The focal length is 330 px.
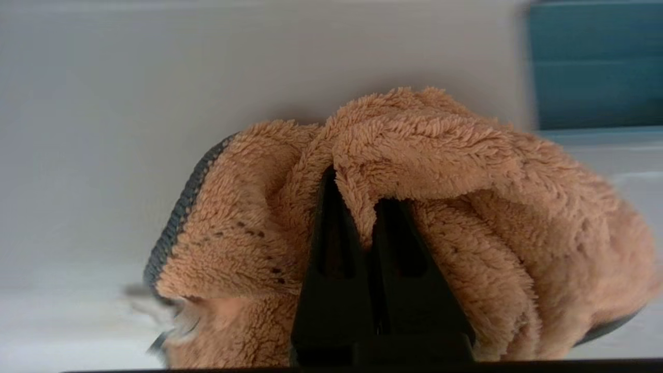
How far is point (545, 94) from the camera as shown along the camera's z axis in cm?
13.0
